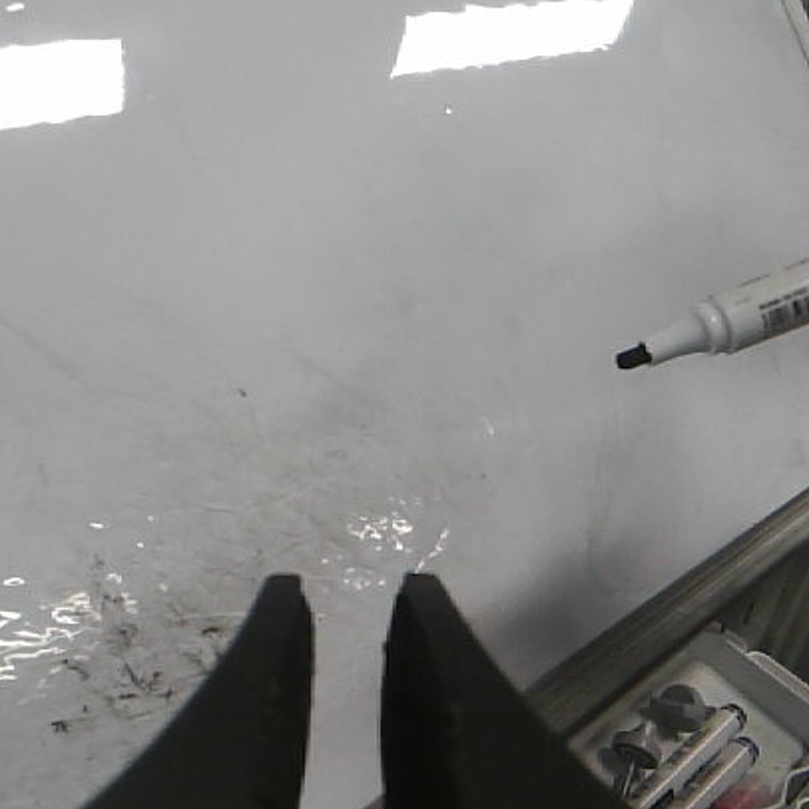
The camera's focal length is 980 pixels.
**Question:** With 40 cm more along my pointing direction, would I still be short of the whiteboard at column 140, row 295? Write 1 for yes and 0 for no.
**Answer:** 0

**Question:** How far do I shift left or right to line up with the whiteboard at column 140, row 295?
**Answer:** 5.9 cm to the left.

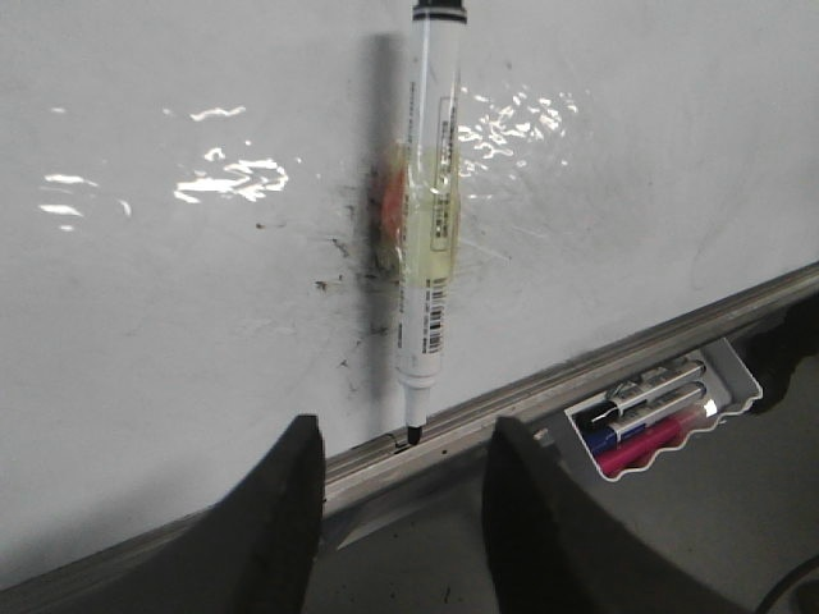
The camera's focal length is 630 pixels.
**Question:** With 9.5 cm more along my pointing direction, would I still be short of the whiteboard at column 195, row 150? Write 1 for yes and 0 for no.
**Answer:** 0

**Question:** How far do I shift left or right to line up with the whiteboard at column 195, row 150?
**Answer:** 5.6 cm to the left.

